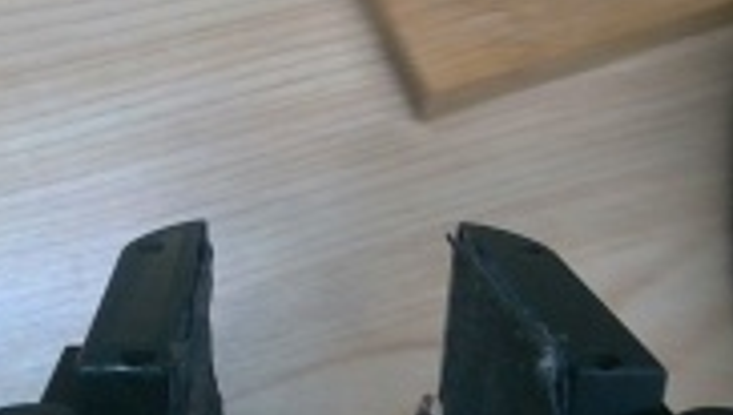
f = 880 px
Input: So how far away from us is point <549, 300> in this picture?
Output: 89 mm
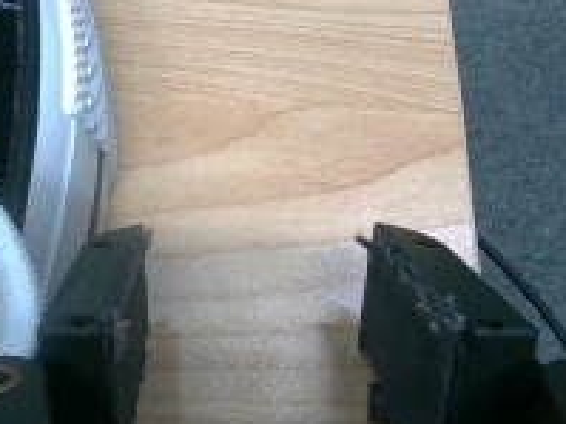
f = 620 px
Input: So how far away from us is point <297, 197> in this picture?
Output: 132 mm
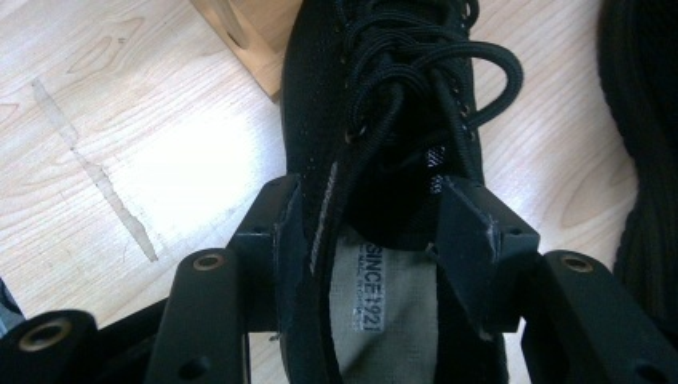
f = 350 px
Input: So how far away from us is point <651, 167> in this picture?
Output: 188 mm
